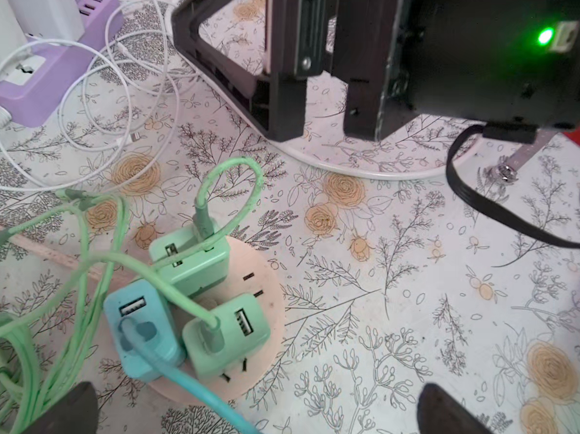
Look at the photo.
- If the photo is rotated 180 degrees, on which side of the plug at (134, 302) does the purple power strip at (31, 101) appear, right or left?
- Right
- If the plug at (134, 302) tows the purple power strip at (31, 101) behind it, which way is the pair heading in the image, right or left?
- Right
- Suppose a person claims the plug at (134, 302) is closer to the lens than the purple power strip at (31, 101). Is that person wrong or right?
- Right
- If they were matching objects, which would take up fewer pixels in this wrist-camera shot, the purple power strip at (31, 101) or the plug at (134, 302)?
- The purple power strip
